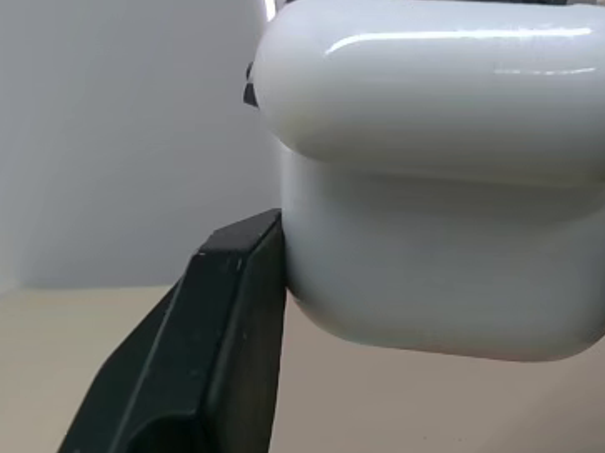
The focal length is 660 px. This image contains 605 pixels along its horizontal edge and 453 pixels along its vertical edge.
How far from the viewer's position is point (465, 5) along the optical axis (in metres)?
0.07

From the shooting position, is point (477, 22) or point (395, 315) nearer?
point (477, 22)

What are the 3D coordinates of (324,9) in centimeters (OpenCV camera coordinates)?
(0.2, -2.5, 7.5)

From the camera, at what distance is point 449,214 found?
0.283ft

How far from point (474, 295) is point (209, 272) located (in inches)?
1.43

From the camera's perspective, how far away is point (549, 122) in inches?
2.62

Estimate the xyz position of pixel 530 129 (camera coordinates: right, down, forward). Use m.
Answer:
(0.024, -0.010, 0.067)

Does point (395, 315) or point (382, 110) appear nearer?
point (382, 110)

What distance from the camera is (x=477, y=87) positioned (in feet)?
0.22

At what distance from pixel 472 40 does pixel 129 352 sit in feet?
0.16

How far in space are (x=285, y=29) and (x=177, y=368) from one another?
0.04m

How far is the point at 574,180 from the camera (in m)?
0.07

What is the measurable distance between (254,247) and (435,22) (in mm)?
36

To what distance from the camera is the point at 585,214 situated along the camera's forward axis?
8.1 cm

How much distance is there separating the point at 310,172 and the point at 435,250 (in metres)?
0.02

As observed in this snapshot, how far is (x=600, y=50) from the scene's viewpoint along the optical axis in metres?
0.07

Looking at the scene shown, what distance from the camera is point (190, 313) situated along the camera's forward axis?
72mm

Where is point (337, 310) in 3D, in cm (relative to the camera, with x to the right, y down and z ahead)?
(0.5, 1.2, 9.6)

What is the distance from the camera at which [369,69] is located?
2.76 inches
